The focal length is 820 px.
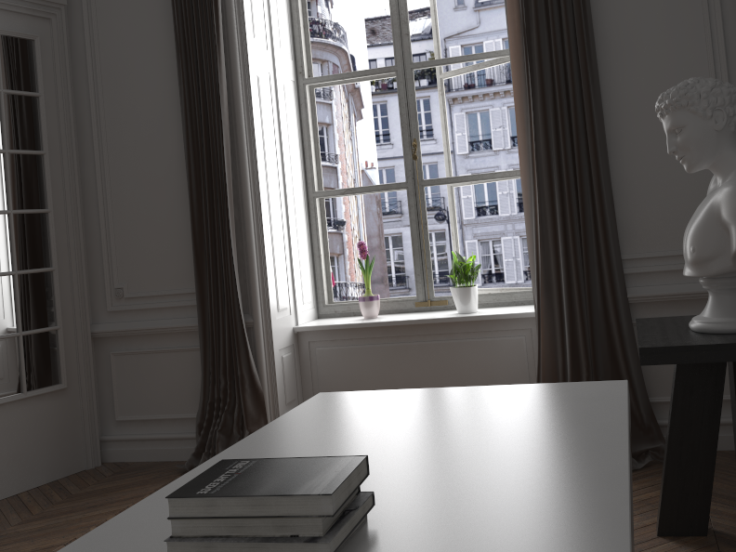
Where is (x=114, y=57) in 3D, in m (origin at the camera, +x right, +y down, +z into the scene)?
(-1.51, -1.31, 4.88)

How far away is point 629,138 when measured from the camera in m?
4.04

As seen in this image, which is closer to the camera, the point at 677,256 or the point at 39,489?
the point at 677,256

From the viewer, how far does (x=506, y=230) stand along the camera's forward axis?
307 inches

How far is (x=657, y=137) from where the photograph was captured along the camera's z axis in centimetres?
400

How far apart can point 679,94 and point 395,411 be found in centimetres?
160

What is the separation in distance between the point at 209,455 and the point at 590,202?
7.99 ft

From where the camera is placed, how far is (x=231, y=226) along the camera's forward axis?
459 centimetres

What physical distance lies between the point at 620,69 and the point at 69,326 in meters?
3.38

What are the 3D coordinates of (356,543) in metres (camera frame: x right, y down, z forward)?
(-0.02, 0.40, 1.28)

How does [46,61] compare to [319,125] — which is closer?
[46,61]

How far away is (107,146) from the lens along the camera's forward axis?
195 inches

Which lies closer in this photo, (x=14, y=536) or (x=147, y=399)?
(x=14, y=536)

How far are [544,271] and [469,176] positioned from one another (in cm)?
105

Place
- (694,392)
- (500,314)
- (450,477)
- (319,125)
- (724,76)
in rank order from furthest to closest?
(319,125) > (500,314) > (724,76) > (694,392) > (450,477)

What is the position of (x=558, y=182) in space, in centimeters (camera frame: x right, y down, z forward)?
(96, -47, 407)

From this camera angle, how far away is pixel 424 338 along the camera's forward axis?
4807mm

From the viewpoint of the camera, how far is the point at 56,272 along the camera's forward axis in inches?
188

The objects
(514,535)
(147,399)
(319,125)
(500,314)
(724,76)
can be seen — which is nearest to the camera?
(514,535)

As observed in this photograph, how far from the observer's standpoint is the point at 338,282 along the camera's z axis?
814cm

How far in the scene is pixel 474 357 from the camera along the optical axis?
15.5ft

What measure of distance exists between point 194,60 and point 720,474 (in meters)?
3.44

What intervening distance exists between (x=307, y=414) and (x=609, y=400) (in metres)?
0.78
